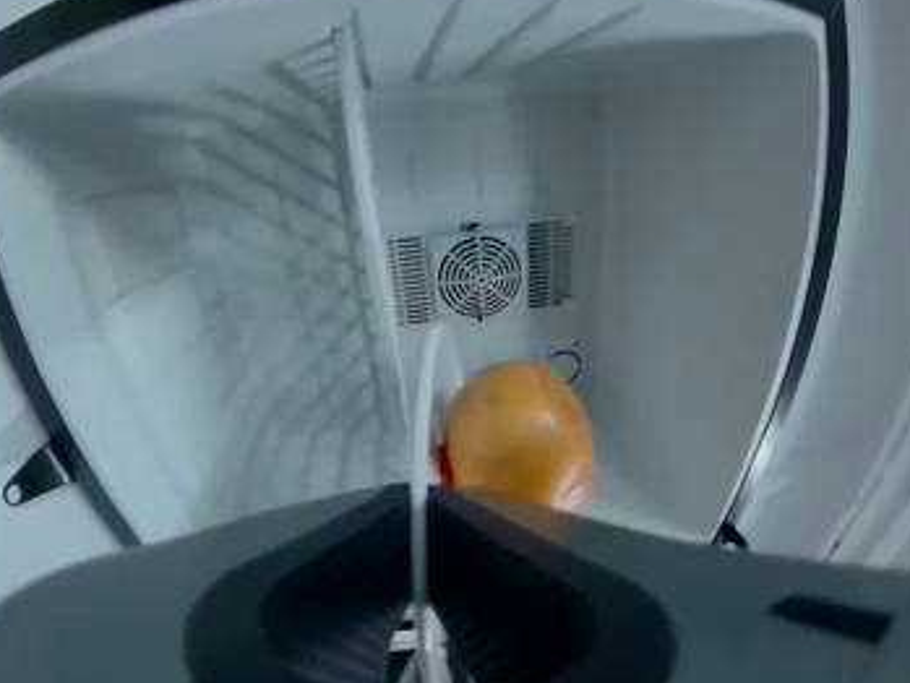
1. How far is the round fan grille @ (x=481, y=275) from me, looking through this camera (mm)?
363mm
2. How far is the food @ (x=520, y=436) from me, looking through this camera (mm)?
143mm
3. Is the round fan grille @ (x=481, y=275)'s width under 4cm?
No
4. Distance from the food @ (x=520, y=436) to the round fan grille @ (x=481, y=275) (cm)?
23.2cm
